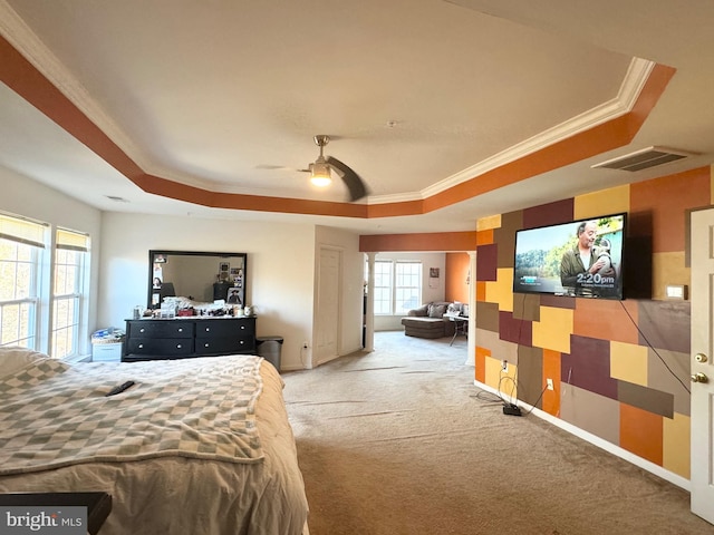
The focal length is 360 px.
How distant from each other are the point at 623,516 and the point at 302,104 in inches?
131

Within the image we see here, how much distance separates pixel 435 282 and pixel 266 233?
234 inches

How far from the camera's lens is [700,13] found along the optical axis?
1.06 meters

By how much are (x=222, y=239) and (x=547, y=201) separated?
4.35 metres

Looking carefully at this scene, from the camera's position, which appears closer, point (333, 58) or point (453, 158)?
point (333, 58)

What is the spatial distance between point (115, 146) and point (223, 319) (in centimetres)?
279

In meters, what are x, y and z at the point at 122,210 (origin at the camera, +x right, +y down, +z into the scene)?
(-3.20, -0.78, 4.89)

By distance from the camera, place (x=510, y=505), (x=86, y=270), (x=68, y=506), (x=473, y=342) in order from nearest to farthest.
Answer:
1. (x=68, y=506)
2. (x=510, y=505)
3. (x=86, y=270)
4. (x=473, y=342)

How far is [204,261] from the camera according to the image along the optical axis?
534 centimetres

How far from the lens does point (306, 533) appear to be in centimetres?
177

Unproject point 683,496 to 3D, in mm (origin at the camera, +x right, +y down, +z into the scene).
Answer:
(2257, 1586, 2484)

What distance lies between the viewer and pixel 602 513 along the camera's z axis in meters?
2.29

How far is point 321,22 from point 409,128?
1.22 meters

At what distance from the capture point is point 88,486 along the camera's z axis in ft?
4.25

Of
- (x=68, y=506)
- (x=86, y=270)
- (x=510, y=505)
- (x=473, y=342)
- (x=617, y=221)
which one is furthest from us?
(x=473, y=342)

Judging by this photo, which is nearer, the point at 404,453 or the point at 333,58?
the point at 333,58

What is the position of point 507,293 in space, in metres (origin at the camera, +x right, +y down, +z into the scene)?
(1.86, 0.32, 4.45)

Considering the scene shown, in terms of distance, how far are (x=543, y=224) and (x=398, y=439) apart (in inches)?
105

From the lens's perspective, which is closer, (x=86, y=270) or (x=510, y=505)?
(x=510, y=505)

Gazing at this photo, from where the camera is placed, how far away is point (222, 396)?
210cm

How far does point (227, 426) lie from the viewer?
1710 millimetres

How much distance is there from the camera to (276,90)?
2156 millimetres

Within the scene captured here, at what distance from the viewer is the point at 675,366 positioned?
8.73 ft
